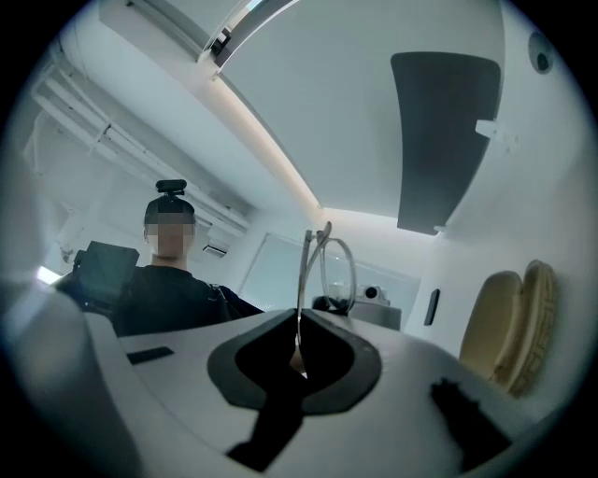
How far into the scene is the spot at [194, 192], counting from the camera, in cm? Say it as you would aloud.
One hundred twenty-eight centimetres.
More than 200 centimetres between the camera and the spot at [265, 304]? Return a boolean.
False
Quick one: depth of the spot at [257, 197], in cm? Say it as you would aloud.
One hundred forty-seven centimetres.
